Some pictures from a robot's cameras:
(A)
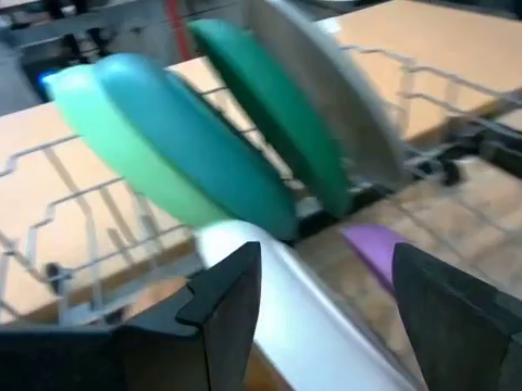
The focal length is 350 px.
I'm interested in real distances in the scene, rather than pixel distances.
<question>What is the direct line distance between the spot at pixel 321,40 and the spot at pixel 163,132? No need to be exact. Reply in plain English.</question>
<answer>I get 14 cm.</answer>
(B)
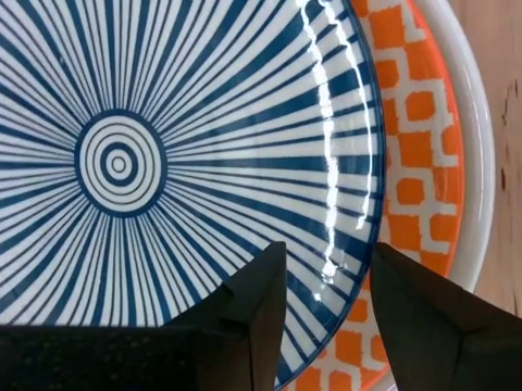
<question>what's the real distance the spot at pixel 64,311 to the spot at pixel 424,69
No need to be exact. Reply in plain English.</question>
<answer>Close to 18 cm.</answer>
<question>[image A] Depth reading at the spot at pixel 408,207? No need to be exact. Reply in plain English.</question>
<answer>It's about 47 cm away.</answer>
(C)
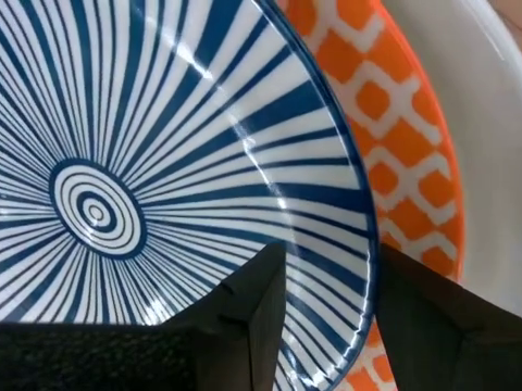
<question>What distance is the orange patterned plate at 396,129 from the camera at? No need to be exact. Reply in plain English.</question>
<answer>I'd say 9 cm.</answer>
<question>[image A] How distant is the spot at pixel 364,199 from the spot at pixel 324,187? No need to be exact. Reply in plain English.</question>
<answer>21 cm or so.</answer>
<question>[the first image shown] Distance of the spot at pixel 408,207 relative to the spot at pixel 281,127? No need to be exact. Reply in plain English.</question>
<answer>I get 28 cm.</answer>
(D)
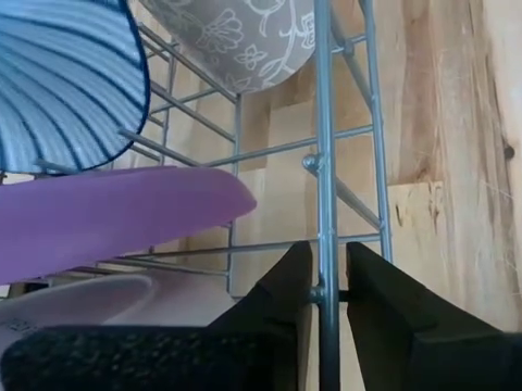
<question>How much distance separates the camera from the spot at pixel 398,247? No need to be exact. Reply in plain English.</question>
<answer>The camera is 21 cm from the spot at pixel 398,247.</answer>
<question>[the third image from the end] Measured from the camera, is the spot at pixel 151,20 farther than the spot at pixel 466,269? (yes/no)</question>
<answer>yes</answer>
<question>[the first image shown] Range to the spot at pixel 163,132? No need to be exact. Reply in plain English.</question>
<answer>Looks like 25 cm.</answer>
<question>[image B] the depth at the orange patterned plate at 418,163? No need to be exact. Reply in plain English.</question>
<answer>Maybe 11 cm.</answer>
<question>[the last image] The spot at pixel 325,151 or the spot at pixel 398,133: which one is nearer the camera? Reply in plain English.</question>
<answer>The spot at pixel 325,151 is closest.</answer>
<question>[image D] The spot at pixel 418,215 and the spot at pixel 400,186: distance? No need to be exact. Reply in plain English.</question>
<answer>It's about 2 cm.</answer>
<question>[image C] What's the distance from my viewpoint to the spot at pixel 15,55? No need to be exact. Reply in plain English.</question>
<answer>I'd say 14 cm.</answer>
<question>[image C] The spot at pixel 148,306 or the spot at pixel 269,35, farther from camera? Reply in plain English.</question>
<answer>The spot at pixel 148,306 is farther.</answer>
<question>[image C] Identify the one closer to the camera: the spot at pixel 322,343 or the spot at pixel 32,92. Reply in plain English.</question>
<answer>Should be the spot at pixel 322,343.</answer>
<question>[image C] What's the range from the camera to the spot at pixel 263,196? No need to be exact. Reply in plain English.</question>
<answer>The spot at pixel 263,196 sits about 11 cm away.</answer>
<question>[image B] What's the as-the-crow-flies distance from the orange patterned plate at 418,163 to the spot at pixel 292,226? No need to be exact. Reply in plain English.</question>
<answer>Just about 5 cm.</answer>
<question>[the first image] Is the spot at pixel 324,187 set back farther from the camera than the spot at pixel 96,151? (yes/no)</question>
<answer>yes</answer>
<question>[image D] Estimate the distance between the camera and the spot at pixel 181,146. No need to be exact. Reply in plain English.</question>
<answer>The depth is 34 cm.</answer>
